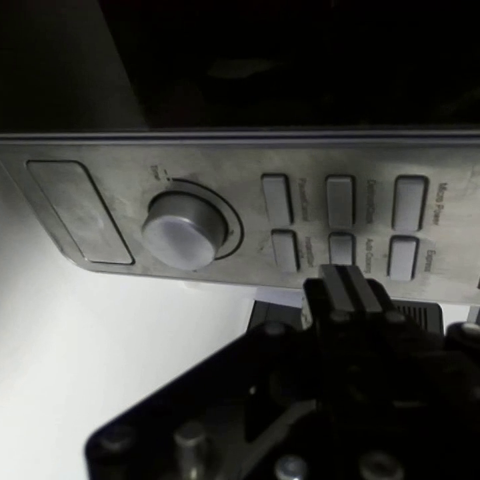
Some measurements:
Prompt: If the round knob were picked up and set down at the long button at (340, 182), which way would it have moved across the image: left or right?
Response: right

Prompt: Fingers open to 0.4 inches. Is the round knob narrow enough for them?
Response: no

